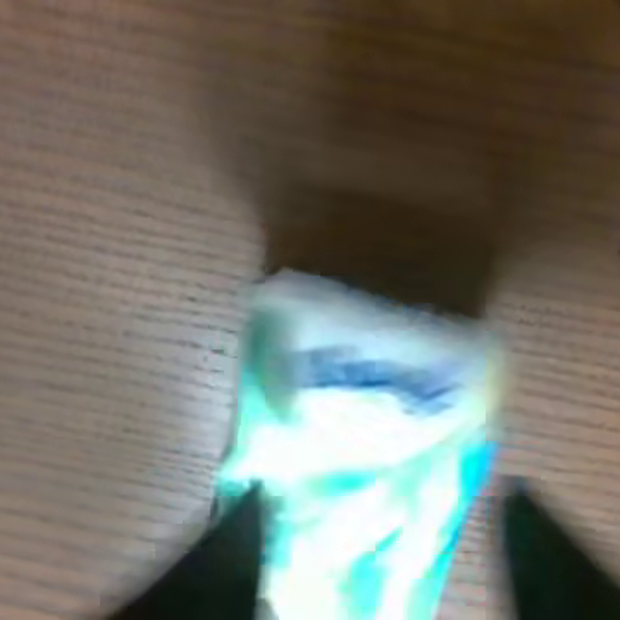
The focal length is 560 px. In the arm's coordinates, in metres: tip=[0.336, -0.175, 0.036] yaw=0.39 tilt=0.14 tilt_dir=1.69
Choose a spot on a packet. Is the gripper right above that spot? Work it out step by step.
Packet: pixel (367, 450)
Going straight down, the gripper lands at: (372, 459)
Error right in the picture ≈ -0.001 m
Error up in the picture ≈ 0.002 m
Picture right, in the arm's axes = (cos(yaw), sin(yaw)) = (cos(0.39), sin(0.39)) = (0.925, 0.380)
Picture up, in the arm's axes = (-sin(yaw), cos(yaw)) = (-0.380, 0.925)
Move = error right × picture right + error up × picture up = -0.001 × (0.925, 0.380) + 0.002 × (-0.380, 0.925) = (-0.002, 0.001) m
Goal = tip + move = (0.336, -0.175) + (-0.002, 0.001) = (0.334, -0.174) m
Length of the move = √((-0.002)² + 0.001²) = 0.002 m
Lined up (within 0.02 m)? 0.002 < 0.02, so yes
